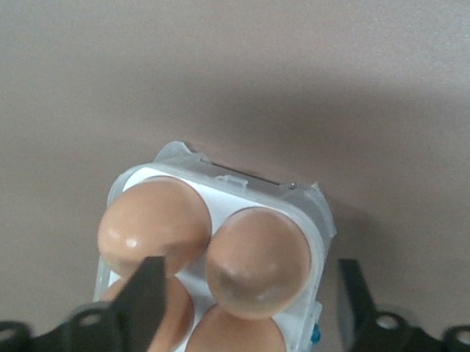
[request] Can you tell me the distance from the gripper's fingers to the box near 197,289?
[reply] 39 millimetres
